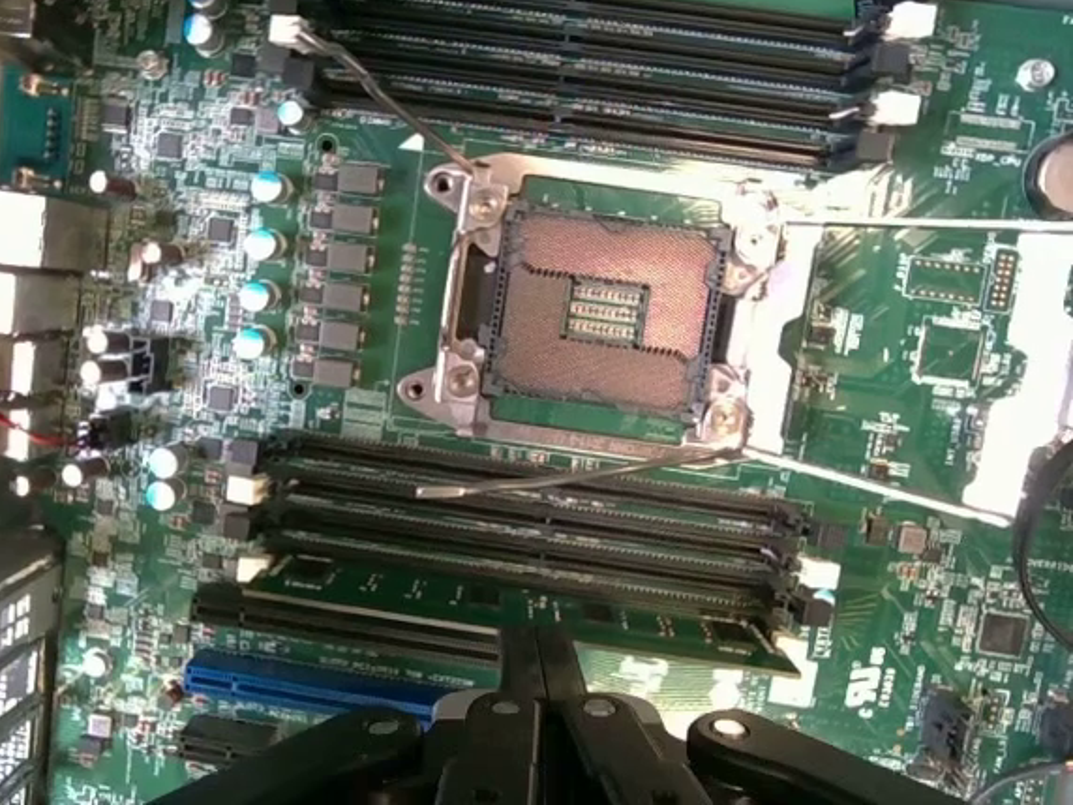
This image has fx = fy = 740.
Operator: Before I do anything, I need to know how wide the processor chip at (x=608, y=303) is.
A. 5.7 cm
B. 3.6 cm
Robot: A
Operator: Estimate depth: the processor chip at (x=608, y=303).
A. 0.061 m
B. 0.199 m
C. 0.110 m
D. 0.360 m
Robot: B
